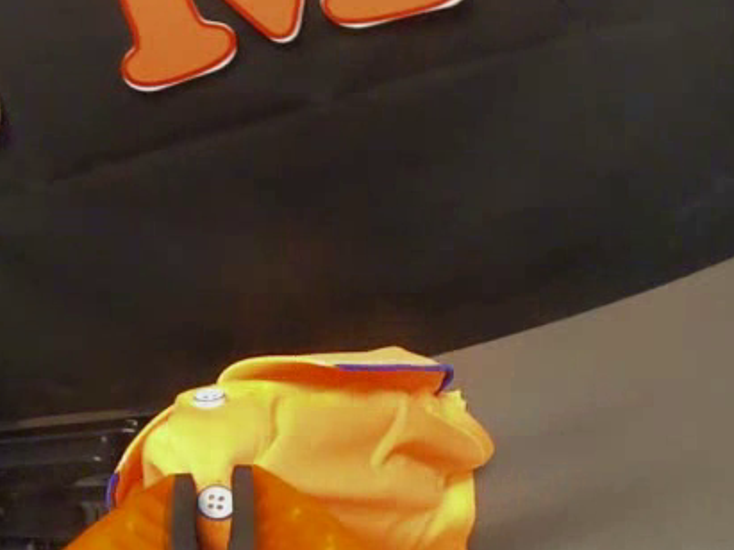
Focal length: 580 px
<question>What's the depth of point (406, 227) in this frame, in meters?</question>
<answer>0.688 meters</answer>
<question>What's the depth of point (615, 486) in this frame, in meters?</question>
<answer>0.318 meters</answer>
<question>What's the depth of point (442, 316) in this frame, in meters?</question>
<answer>0.794 meters</answer>
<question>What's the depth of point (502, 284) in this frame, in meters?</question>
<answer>0.771 meters</answer>
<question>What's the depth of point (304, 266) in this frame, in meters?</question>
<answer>0.706 meters</answer>
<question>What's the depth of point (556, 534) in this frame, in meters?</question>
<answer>0.305 meters</answer>
